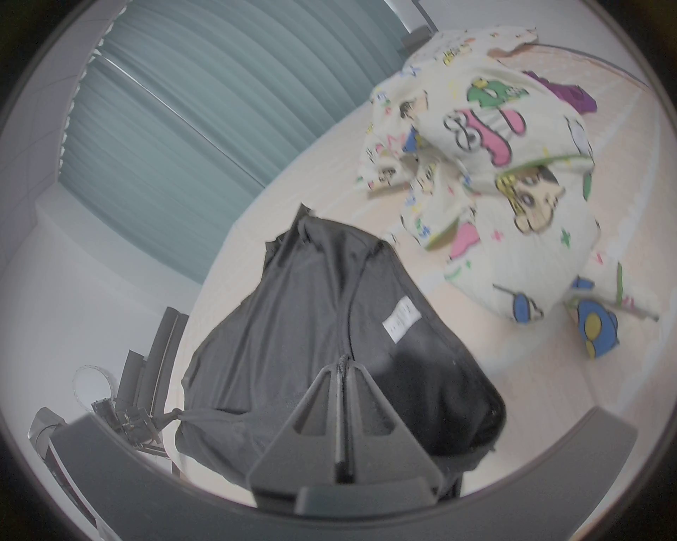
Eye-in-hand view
distance camera to the spot at pixel column 173, row 317	161.0 centimetres.
line length the spot at pixel column 236, row 216 to the spot at pixel column 387, row 143	174.0 centimetres.
closest between the spot at pixel column 236, row 216 and the spot at pixel column 387, row 143	The spot at pixel column 387, row 143.
